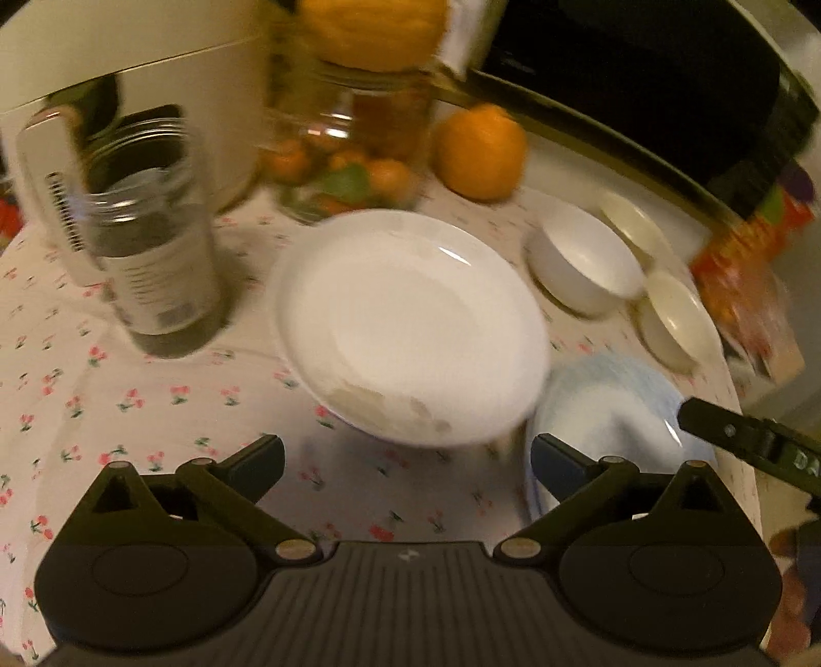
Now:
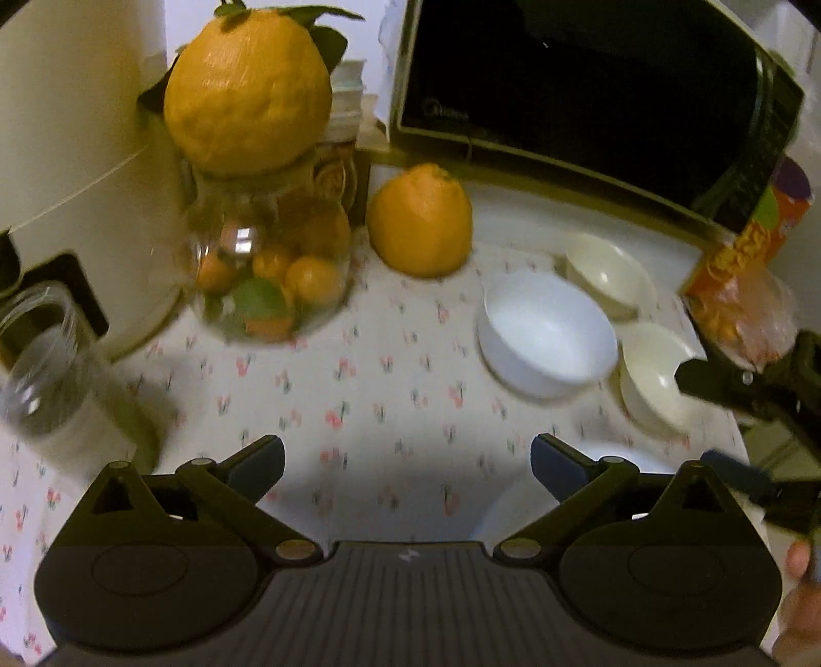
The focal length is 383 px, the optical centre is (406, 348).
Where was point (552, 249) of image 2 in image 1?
[586, 202]
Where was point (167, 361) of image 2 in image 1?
[242, 232]
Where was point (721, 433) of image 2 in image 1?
[719, 379]
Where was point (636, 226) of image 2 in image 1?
[657, 196]
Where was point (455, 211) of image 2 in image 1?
[516, 147]
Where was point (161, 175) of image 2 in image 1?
[264, 65]
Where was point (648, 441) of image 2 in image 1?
[662, 369]
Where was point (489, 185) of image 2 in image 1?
[537, 136]
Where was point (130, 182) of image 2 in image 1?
[244, 59]
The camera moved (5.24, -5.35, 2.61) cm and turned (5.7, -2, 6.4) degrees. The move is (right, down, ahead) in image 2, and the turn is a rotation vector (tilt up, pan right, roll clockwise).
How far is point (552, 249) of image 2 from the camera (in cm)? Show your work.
In image 1: (586, 202)
Lens distortion: too large to triangulate
Estimated depth ~ 41.5 cm
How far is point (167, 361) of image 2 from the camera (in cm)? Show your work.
In image 1: (242, 232)
Lens distortion: too large to triangulate
Estimated depth ~ 23.8 cm
